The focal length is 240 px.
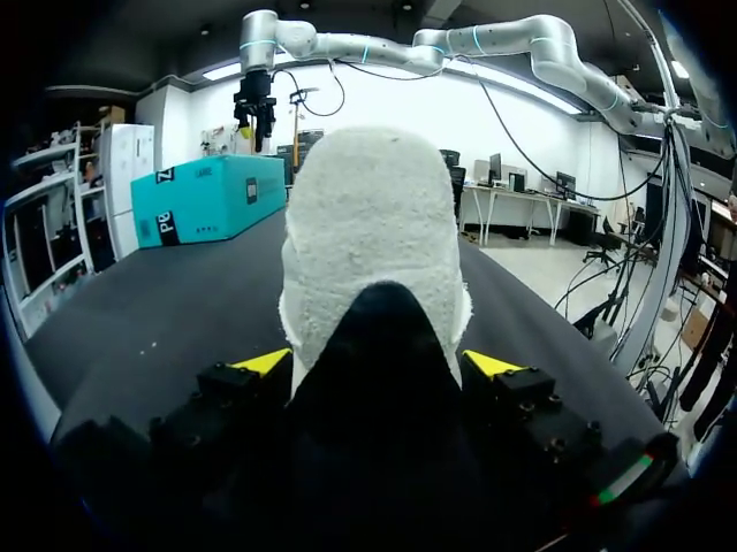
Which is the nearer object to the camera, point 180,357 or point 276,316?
point 180,357

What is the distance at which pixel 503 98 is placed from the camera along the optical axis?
2.60 meters

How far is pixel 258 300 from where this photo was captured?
0.20 meters

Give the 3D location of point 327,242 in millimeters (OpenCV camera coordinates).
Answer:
(-13, -8, 68)

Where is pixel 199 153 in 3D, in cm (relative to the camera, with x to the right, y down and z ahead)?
(-260.0, -174.9, 261.1)

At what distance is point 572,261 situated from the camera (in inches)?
100.38

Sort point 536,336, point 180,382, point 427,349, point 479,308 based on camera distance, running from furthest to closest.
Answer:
point 479,308
point 536,336
point 180,382
point 427,349

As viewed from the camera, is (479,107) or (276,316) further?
(479,107)

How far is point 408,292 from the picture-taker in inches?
2.59

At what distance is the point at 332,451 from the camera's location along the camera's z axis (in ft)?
0.24

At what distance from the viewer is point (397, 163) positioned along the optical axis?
65mm

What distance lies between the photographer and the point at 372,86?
251.9cm

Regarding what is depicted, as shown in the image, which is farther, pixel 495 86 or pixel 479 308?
pixel 495 86

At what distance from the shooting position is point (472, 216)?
334.0 centimetres

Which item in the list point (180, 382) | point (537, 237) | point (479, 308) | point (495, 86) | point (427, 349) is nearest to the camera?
point (427, 349)

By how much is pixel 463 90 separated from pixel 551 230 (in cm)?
288.8

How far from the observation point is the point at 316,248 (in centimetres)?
6.8

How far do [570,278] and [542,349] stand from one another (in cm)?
283.3

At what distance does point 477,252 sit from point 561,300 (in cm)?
200.7

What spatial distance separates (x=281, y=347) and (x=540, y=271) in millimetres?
2806

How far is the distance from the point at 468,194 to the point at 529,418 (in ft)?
11.47

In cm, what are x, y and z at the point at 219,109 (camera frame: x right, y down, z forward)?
(-223.8, -233.0, 239.1)

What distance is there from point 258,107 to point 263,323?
0.60m
